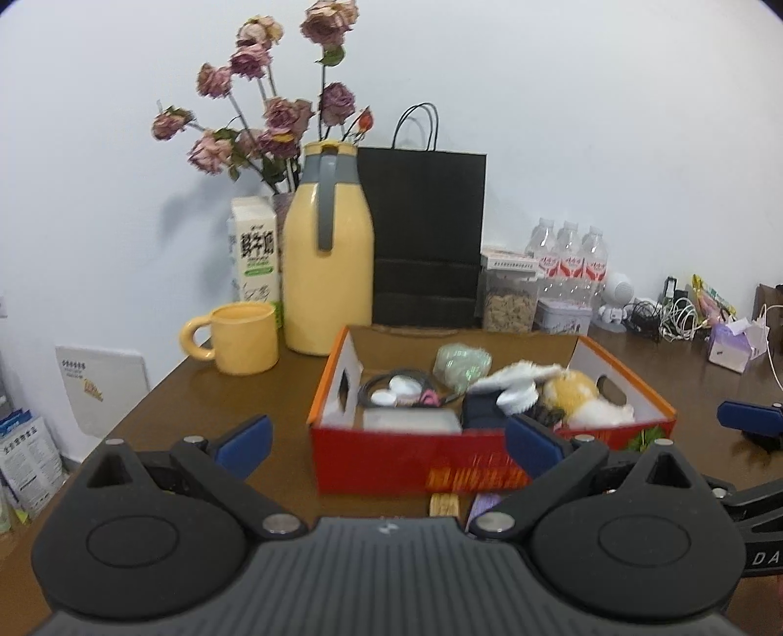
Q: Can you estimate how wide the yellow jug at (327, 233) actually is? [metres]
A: ~0.129 metres
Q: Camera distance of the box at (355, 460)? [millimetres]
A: ~256 millimetres
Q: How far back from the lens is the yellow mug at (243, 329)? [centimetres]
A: ~44.4 centimetres
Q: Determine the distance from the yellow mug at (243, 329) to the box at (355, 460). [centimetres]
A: ~26.5 centimetres
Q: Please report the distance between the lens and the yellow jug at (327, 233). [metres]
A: ~0.458 metres
